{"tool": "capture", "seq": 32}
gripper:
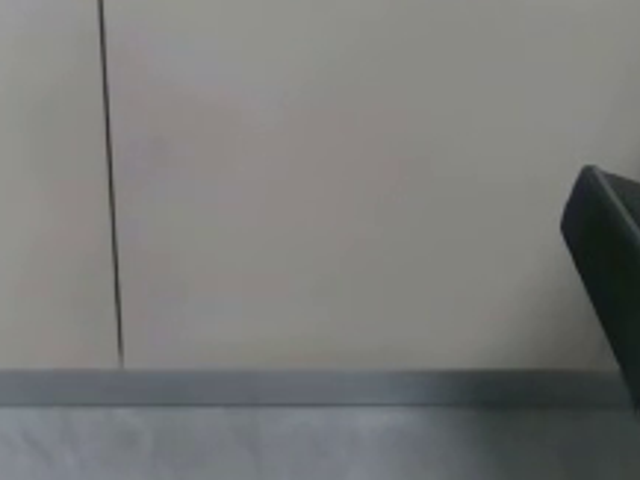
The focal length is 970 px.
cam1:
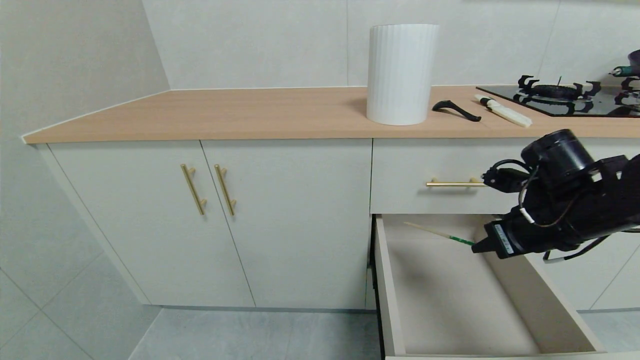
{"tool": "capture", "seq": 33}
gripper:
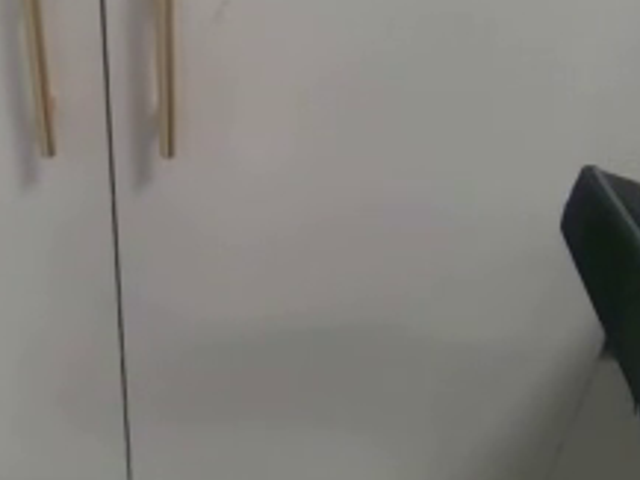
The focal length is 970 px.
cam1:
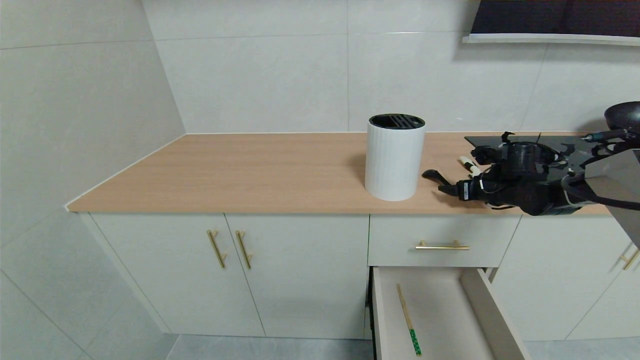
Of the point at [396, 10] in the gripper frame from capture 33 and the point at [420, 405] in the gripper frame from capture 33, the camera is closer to the point at [396, 10] in the gripper frame from capture 33.
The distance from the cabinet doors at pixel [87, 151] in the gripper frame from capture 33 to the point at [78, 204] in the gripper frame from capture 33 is 47 mm.
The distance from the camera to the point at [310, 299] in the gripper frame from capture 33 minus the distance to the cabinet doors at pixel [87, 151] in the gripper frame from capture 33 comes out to 120 mm.
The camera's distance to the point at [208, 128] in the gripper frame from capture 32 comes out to 657 mm.
